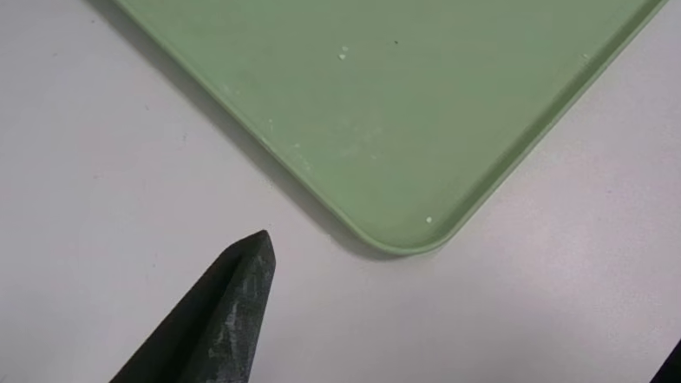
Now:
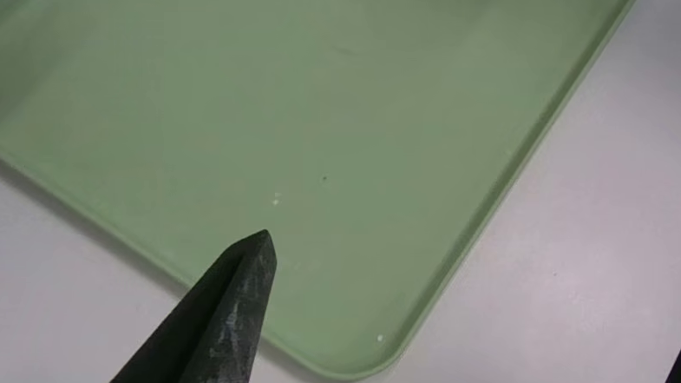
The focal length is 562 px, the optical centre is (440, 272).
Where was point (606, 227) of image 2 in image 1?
[666, 155]
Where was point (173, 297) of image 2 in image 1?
[222, 136]
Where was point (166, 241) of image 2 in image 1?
[223, 75]
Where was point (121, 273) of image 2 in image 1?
[171, 99]
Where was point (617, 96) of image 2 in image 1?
out of view
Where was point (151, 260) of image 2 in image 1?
[204, 93]
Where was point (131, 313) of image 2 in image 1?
[176, 145]
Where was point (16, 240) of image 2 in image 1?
[61, 41]
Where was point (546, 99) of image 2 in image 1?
[632, 9]
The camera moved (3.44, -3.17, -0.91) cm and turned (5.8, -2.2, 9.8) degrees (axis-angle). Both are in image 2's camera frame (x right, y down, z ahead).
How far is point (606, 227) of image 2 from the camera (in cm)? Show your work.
Match in image 1: (666, 155)
Lens distortion: small
Corrected for the turn = (666, 155) rotated by (-5.8, 2.2, -9.8) degrees = (668, 174)
Shift in x = 668 − 606 = 62 px
Pixels from centre = 668 − 440 = 228 px
Depth = (focal length × move right − pixels from centre × move ahead) ÷ shift = (562 × 3.44 − 228 × (-0.91)) ÷ 62 = (1933.28 − (-207.48)) ÷ 62 = 2140.76 ÷ 62 = 34.5 cm
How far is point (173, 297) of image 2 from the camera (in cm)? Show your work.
Match in image 1: (222, 136)
Lens distortion: small
Corrected for the turn = (222, 136) rotated by (-5.8, 2.2, -9.8) degrees = (235, 232)
Shift in y = 232 − 297 = -65 px
Pixels from centre = 232 − 272 = -40 px
Depth = (focal length × move down − pixels from centre × move ahead) ÷ shift = (562 × (-3.17) − (-40) × (-0.91)) ÷ (-65) = (-1781.54 − 36.4) ÷ (-65) = -1817.94 ÷ (-65) = 28.0 cm
